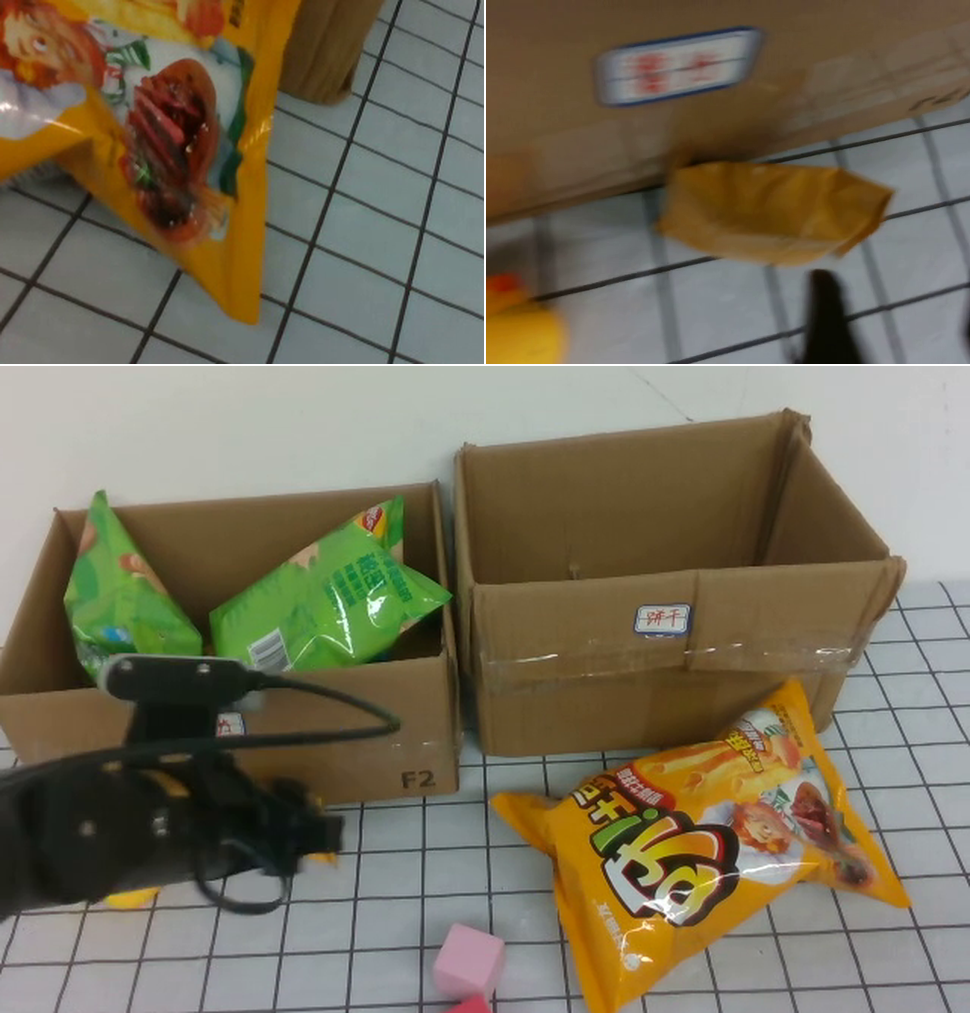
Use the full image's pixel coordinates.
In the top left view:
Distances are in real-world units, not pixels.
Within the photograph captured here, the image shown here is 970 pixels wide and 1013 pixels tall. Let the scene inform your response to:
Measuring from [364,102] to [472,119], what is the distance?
6.6 centimetres

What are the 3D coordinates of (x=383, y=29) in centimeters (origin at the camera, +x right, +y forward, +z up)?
(8.3, 53.4, 8.9)

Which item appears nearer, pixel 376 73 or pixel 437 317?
pixel 437 317

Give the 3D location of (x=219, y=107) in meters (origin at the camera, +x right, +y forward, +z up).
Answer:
(-0.008, 0.353, 0.028)

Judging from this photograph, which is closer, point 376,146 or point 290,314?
point 290,314

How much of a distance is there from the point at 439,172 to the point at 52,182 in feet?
0.65

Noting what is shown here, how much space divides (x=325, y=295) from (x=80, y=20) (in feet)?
0.49

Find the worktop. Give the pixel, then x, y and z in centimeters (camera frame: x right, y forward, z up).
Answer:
[463, 319], at (10.0, 39.7, -6.2)

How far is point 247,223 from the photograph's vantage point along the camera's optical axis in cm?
34.6

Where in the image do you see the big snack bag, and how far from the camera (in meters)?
(61,66), 0.300 meters

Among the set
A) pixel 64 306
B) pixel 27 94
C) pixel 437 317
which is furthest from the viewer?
pixel 437 317

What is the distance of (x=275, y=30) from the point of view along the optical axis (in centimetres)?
39.3

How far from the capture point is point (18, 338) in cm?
33.1

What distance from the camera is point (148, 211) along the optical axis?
0.31 meters

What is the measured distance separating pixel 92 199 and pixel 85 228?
1.6cm

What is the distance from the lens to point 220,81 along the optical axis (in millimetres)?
355

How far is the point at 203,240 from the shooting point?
314 millimetres

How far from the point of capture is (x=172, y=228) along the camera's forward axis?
0.31 metres

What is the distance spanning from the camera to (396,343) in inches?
14.86
